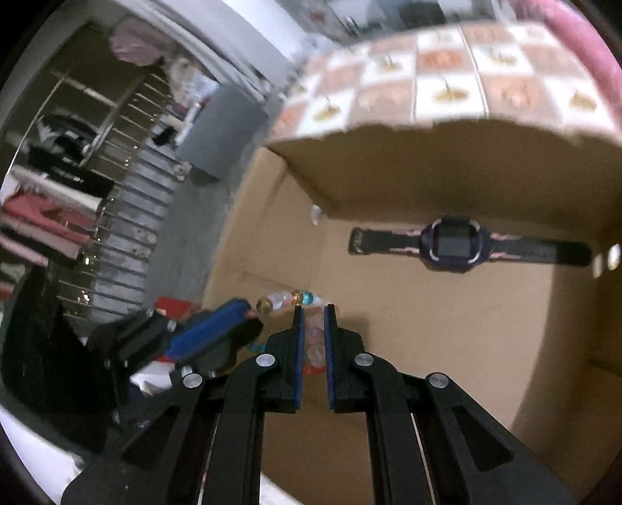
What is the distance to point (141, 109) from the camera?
1566mm

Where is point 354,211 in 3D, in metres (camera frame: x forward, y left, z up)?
(0.233, -0.036, 0.043)

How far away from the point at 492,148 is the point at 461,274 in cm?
9.6

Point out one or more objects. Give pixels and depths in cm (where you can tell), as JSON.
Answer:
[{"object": "box floor", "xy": [427, 350], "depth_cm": 15.7}, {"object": "bracelet", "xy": [287, 299]}, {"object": "wire rack", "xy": [128, 128]}, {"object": "dark purple watch", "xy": [454, 244], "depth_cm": 15.8}]

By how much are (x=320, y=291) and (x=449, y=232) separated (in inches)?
5.13

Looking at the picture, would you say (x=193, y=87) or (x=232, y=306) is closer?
(x=232, y=306)

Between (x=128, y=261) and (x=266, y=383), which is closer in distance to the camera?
(x=266, y=383)

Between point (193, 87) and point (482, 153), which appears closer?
point (482, 153)

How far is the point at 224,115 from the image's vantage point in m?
1.198

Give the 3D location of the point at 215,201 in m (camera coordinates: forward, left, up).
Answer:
(1.432, 0.669, 0.352)

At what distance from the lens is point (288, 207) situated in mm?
212

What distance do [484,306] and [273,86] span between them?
2012 mm

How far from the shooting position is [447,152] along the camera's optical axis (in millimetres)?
121

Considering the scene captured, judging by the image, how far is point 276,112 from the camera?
1.348m

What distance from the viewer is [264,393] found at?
0.064 m

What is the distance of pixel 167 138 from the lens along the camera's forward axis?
1.435 m

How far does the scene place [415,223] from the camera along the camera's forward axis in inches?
7.57

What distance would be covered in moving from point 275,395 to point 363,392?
0.089 ft
